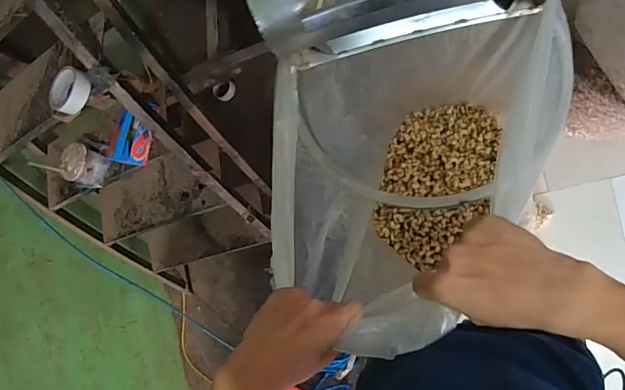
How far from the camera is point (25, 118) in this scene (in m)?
0.907

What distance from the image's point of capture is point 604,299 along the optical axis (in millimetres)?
271

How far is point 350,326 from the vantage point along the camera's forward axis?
15.38 inches

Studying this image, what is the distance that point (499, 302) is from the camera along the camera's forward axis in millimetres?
300

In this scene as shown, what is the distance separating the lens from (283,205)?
48.2 cm

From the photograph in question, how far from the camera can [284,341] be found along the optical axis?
0.374 m

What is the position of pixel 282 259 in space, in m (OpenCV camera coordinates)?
(-0.031, 0.065, 0.455)

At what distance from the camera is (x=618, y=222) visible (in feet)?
3.952

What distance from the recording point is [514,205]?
368 mm

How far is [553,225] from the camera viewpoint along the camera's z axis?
4.139ft
